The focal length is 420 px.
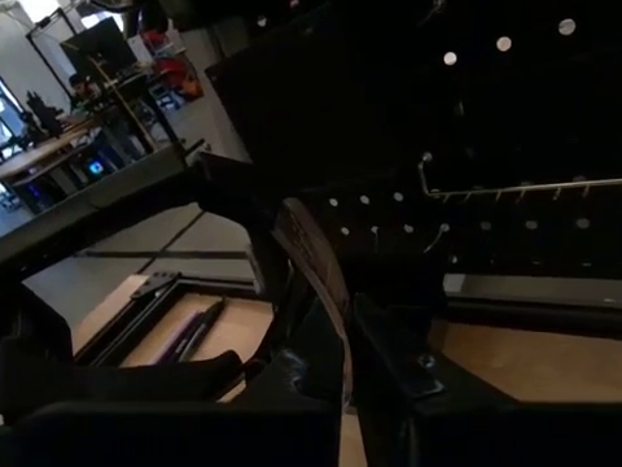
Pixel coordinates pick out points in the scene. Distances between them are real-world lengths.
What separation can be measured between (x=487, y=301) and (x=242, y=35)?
0.280m

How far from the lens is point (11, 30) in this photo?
364.7 cm

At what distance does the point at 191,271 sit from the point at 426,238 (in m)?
0.378

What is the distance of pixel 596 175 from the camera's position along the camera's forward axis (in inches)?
10.68

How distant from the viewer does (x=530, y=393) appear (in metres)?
0.295

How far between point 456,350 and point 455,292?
5.5 centimetres

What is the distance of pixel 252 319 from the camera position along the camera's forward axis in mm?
494

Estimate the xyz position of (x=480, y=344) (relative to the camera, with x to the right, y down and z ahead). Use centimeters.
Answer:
(13.8, 9.1, 34.4)

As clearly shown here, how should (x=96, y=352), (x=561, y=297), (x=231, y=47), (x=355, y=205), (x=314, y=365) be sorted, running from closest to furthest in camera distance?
(x=314, y=365) → (x=231, y=47) → (x=561, y=297) → (x=355, y=205) → (x=96, y=352)

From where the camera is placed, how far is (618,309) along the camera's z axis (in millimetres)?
304

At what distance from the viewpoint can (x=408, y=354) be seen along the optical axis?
7.1 centimetres

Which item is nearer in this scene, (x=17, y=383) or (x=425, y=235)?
(x=17, y=383)

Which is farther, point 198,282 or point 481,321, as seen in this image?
point 198,282

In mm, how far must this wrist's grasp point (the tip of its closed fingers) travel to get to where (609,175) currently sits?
246

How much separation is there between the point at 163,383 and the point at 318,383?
0.125 m

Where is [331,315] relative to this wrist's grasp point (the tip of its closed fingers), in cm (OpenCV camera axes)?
(-0.5, -0.2, -2.1)

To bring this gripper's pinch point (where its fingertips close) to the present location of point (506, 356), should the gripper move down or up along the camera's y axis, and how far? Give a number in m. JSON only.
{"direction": "down", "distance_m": 0.076}

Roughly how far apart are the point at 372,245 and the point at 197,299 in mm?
293

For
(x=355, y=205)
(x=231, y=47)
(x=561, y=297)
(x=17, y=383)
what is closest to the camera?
(x=17, y=383)

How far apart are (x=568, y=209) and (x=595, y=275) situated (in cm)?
6.2

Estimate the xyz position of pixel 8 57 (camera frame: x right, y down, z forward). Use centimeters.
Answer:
(-269.2, -156.0, 369.2)

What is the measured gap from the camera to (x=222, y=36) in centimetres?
23.6

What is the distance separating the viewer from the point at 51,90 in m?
3.816

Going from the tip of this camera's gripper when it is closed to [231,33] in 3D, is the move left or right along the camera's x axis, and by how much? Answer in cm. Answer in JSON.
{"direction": "left", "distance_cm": 5.4}

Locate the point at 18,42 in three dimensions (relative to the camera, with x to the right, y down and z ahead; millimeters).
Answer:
(-2593, -1694, 3684)

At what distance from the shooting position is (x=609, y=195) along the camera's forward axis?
10.80 inches

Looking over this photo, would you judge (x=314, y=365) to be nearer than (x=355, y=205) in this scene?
Yes
